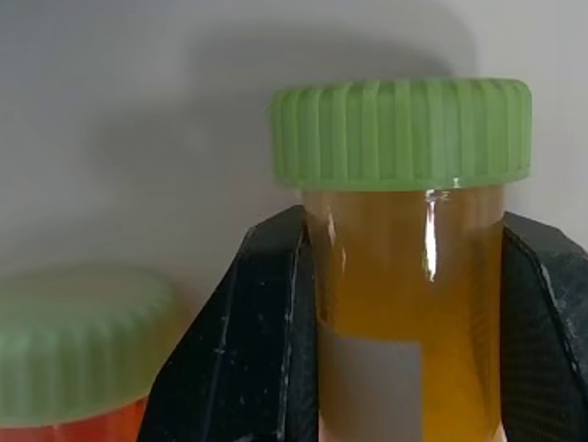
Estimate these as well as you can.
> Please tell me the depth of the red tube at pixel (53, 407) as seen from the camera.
3.9 in
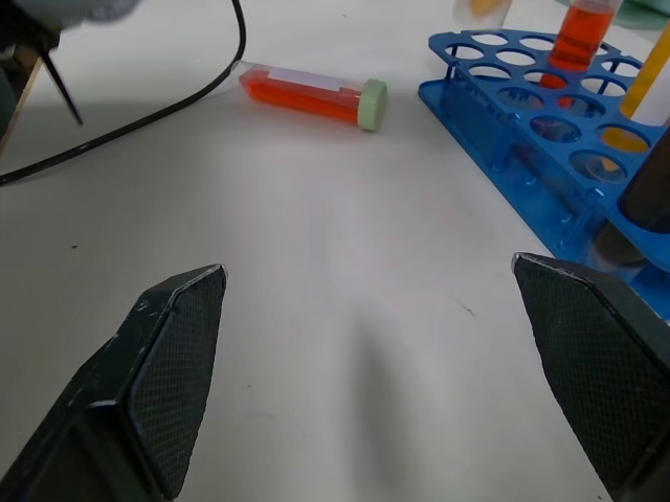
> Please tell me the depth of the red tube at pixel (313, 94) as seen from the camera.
11.3 in
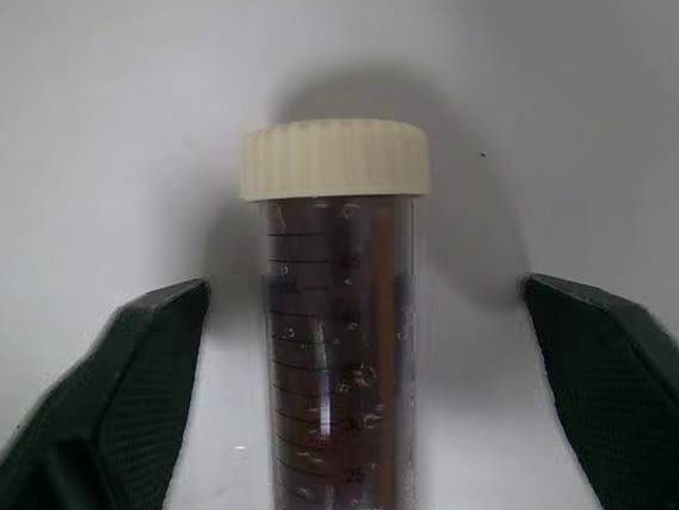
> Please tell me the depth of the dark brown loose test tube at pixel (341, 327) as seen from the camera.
3.0 in
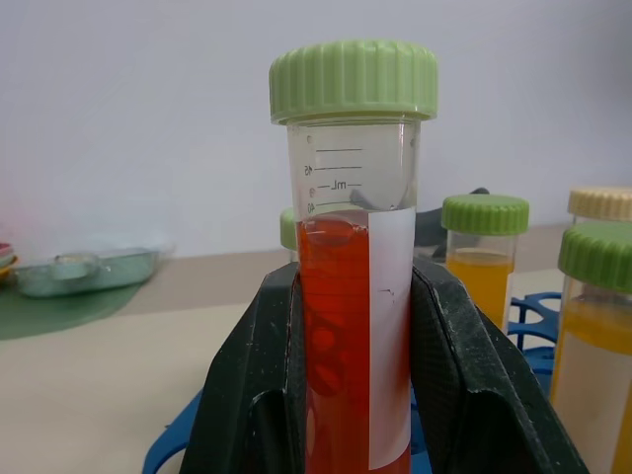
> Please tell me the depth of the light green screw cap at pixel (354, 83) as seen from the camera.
2.7 in
